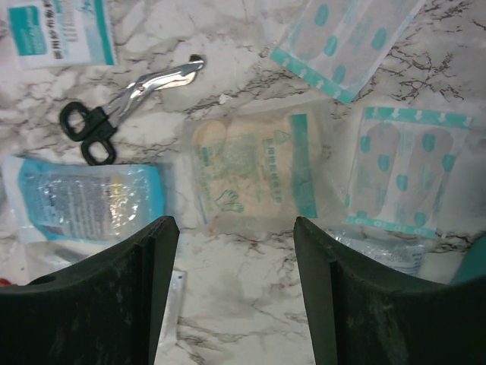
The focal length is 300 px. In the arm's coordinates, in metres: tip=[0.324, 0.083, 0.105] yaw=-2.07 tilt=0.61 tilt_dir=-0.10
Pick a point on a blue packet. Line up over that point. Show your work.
Blue packet: pixel (93, 204)
Where the gripper would land: (264, 181)
Error right in the image ≈ -0.155 m
Error up in the image ≈ -0.032 m
Image right, in the arm's axes = (cos(yaw), sin(yaw)) = (cos(-2.07), sin(-2.07)) = (-0.479, -0.878)
Image up, in the arm's axes = (-sin(yaw), cos(yaw)) = (0.878, -0.479)
Move = error right × image right + error up × image up = -0.155 × (-0.479, -0.878) + (-0.032) × (0.878, -0.479) = (0.046, 0.151) m
Goal = tip + move = (0.324, 0.083) + (0.046, 0.151) = (0.370, 0.234) m
Length of the move = √(0.046² + 0.151²) = 0.158 m
Lined up already (within 0.02 m)? 0.158 ≥ 0.02, so no
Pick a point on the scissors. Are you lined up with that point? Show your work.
Scissors: pixel (103, 119)
Where the gripper would land: (264, 181)
Error right in the image ≈ -0.140 m
Error up in the image ≈ 0.042 m
Image right, in the arm's axes = (cos(yaw), sin(yaw)) = (cos(-2.07), sin(-2.07)) = (-0.479, -0.878)
Image up, in the arm's axes = (-sin(yaw), cos(yaw)) = (0.878, -0.479)
Move = error right × image right + error up × image up = -0.140 × (-0.479, -0.878) + 0.042 × (0.878, -0.479) = (0.104, 0.103) m
Goal = tip + move = (0.324, 0.083) + (0.104, 0.103) = (0.428, 0.186) m
Length of the move = √(0.104² + 0.103²) = 0.146 m
Lined up (within 0.02 m)? 0.146 ≥ 0.02, so no
